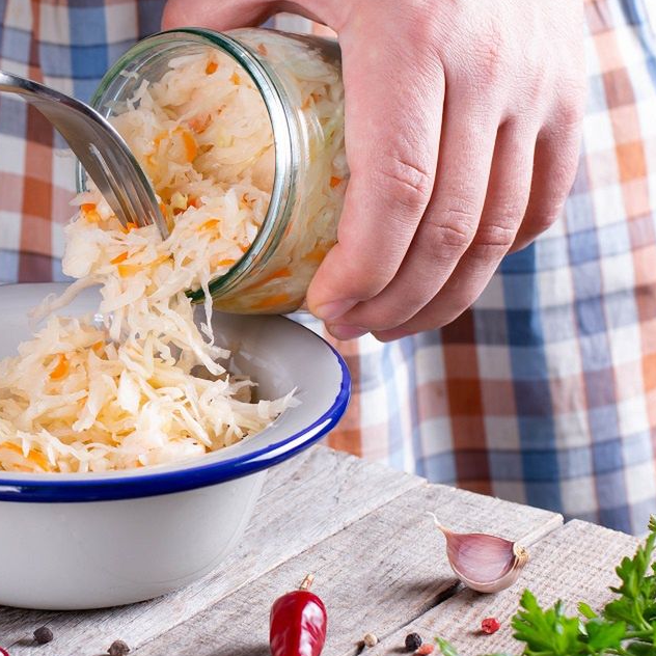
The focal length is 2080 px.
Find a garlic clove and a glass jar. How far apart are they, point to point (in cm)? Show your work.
Garlic clove: pixel (484, 558), depth ~ 64.1 cm
Glass jar: pixel (297, 151), depth ~ 64.4 cm
Difference across the image ~ 13.8 cm
Depth difference = 64.4 - 64.1 = 0.3 cm
Straight-line distance = sqrt(difference across the image**2 + depth difference**2) = sqrt(13.8**2 + 0.3**2) = 13.8 cm
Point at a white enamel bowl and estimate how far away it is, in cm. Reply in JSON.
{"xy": [42, 508], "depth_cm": 60.9}
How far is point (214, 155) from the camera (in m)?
0.690
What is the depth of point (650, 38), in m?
0.888
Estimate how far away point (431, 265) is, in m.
0.673
